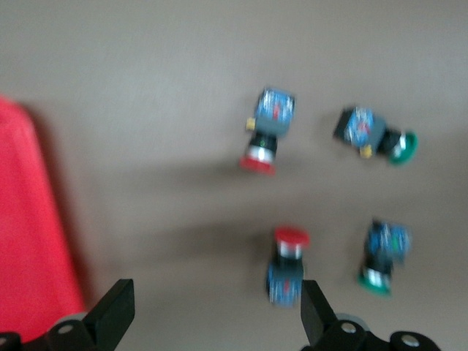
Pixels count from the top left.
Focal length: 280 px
I want to know the distance between the gripper fingertips and the red tray at (29, 234).
A: 23.0 centimetres
B: 10.9 centimetres
A
need to line the fingers up with the red buttons at (267, 131), which way, left or right?
A: right
B: left
A
Estimate the vertical offset, in the gripper's own frame, from the end-effector axis to the red buttons at (267, 131).
A: down by 9.7 centimetres
B: up by 9.7 centimetres
B
How far to go forward till I'm level with the red buttons at (267, 131)?
A: 11.6 centimetres
B: 22.1 centimetres
A
